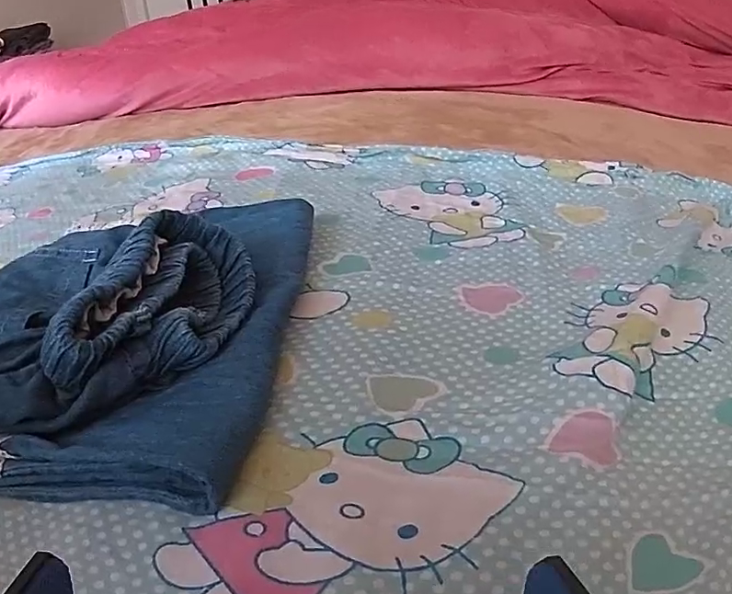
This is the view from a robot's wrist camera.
Query: Depth of pixel (337, 578) from the viewer (cm)?
Result: 16.1
Query: what depth is pixel (233, 555) at
Use cm.
Result: 17.0
Query: Let me check the distance from pixel (356, 141) to pixel (337, 578). Use cm.
Result: 46.3
Query: What distance separates pixel (529, 458) from the camera (cm)?
Result: 20.2
